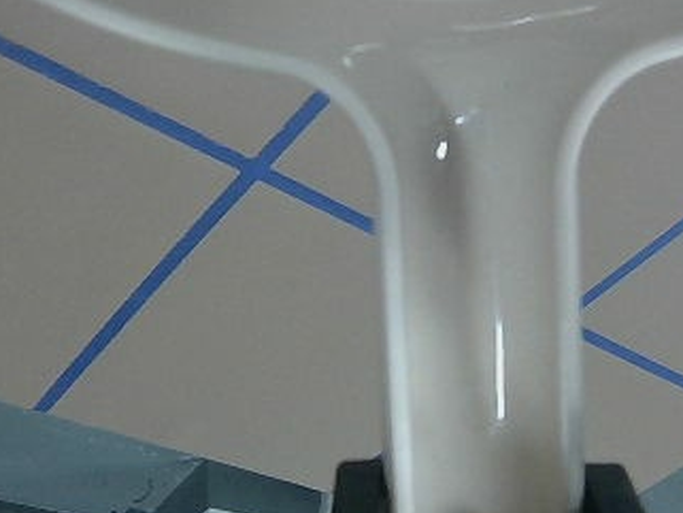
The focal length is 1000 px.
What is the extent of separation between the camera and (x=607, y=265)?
0.60 metres

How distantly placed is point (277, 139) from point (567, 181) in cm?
35.4

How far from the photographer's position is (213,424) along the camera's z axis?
2.182 ft

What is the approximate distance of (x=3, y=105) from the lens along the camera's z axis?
460 mm

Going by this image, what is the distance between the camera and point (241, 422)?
2.189 ft

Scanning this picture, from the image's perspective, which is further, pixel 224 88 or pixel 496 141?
pixel 224 88

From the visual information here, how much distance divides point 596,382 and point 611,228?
159 mm

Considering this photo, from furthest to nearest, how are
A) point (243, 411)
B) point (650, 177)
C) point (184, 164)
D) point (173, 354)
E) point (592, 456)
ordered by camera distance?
point (592, 456) > point (243, 411) > point (173, 354) > point (650, 177) > point (184, 164)

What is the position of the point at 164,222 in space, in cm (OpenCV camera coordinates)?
(-9.1, -1.8, 52.5)

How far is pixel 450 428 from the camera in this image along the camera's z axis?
14.9 centimetres

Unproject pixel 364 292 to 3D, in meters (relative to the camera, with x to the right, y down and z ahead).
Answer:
(0.014, 0.021, 0.585)

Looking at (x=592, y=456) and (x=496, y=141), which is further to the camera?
(x=592, y=456)

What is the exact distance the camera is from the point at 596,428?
0.74 meters

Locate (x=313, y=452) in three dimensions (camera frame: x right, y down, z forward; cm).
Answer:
(-1.9, 13.9, 70.6)

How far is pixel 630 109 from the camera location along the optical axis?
50.5 cm

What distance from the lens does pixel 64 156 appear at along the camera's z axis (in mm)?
485

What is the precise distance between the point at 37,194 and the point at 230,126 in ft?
0.34

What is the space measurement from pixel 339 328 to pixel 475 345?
1.508ft

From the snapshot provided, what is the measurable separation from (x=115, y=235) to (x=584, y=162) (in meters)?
0.25

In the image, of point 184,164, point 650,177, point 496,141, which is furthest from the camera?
point 650,177

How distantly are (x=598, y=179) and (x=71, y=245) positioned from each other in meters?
0.28

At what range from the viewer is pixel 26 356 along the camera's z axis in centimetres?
59.0
